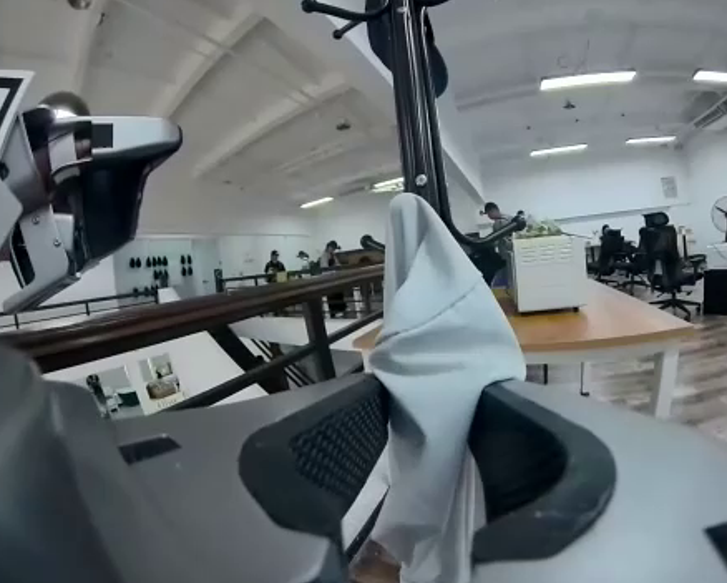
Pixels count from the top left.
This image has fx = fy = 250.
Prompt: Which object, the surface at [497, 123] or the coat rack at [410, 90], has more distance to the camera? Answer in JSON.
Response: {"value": "surface at [497, 123]"}

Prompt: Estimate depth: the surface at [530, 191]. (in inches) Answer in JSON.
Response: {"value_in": 174}

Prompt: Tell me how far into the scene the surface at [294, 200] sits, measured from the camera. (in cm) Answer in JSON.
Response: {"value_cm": 606}

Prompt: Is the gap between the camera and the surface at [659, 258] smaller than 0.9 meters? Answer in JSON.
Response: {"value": false}

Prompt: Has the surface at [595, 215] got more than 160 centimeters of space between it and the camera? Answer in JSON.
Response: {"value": true}

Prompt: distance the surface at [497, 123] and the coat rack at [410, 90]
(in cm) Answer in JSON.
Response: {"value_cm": 488}

